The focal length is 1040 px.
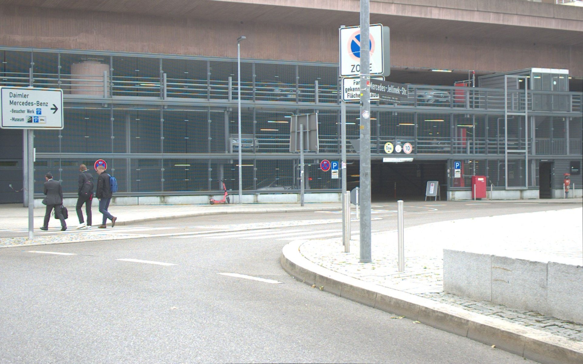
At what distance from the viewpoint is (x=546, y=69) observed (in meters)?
61.7

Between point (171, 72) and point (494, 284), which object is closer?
point (494, 284)

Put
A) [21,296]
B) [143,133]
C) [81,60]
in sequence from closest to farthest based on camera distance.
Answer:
1. [21,296]
2. [143,133]
3. [81,60]

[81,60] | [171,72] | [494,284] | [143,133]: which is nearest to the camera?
[494,284]

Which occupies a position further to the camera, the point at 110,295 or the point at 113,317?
the point at 110,295

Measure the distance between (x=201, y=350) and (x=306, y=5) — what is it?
1868 inches

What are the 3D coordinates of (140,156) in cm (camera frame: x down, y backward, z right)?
(-102, -4928, -707)

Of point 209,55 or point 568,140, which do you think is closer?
point 209,55

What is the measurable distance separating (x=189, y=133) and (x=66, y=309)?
4618 cm

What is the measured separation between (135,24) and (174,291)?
43.6 meters

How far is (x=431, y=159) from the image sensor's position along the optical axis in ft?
194

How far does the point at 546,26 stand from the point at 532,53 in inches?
191

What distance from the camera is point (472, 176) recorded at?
2331 inches

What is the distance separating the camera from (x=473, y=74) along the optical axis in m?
66.1

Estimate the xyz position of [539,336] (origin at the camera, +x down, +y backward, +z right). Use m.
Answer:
(1.35, -8.90, 2.14)

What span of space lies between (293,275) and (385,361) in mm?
6596

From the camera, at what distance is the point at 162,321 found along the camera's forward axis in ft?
34.2

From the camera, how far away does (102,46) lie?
5402cm

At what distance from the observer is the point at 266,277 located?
48.4 feet

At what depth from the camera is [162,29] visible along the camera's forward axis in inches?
2188

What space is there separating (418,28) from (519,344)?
54811mm

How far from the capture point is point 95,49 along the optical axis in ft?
176

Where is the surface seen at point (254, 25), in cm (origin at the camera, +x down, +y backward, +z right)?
(-847, -5811, -195)
